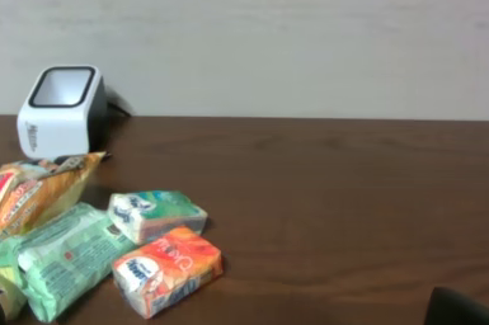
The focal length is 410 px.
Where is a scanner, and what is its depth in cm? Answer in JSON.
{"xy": [59, 109], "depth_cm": 49.0}
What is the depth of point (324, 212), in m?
0.400
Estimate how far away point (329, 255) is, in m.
0.348
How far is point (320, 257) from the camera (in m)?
0.347
